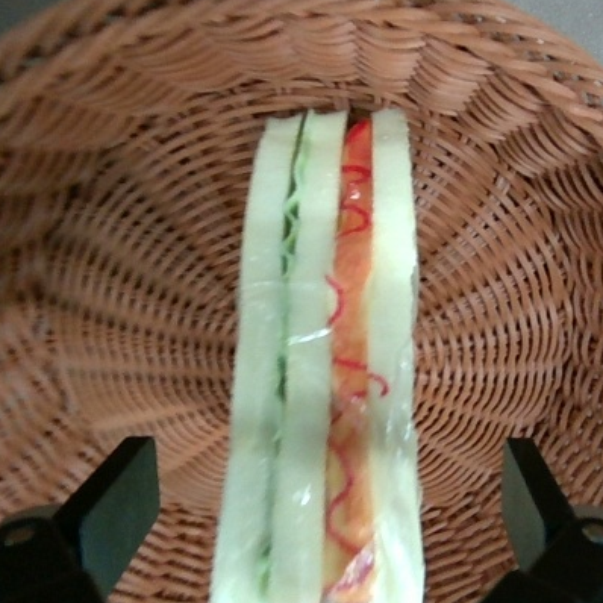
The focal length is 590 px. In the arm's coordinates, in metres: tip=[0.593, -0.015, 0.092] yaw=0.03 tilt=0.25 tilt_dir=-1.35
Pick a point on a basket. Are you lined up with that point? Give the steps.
Basket: at (68, 181)
Spot straight below the gripper: (334, 446)
Gap right in the picture ≈ -0.092 m
Gap up in the picture ≈ 0.057 m
Picture right, in the arm's axes = (cos(yaw), sin(yaw)) = (cos(0.03), sin(0.03)) = (1.000, 0.030)
Picture up, in the arm's axes = (-sin(yaw), cos(yaw)) = (-0.030, 1.000)
Move = gap right × picture right + gap up × picture up = -0.092 × (1.000, 0.030) + 0.057 × (-0.030, 1.000) = (-0.094, 0.054) m
New position = tip + move = (0.593, -0.015) + (-0.094, 0.054) = (0.499, 0.039) m
Distance to move = √((-0.094)² + 0.054²) = 0.108 m
Lined up (within 0.02 m)? 0.108 ≥ 0.02, so no
